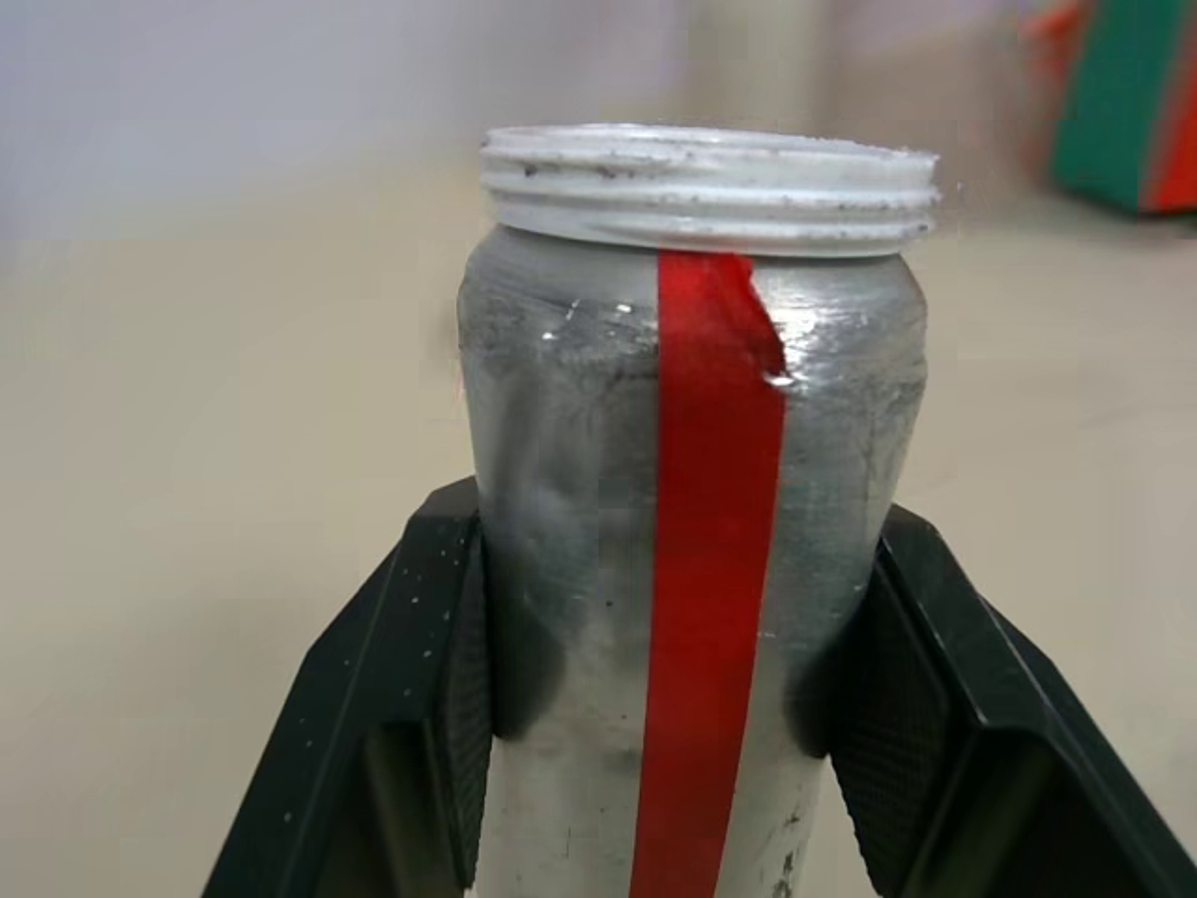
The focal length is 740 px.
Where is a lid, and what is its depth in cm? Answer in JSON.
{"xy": [633, 186], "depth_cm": 5.8}
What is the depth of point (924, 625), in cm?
6.3
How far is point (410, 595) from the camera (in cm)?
6.6
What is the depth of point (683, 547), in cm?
6.1
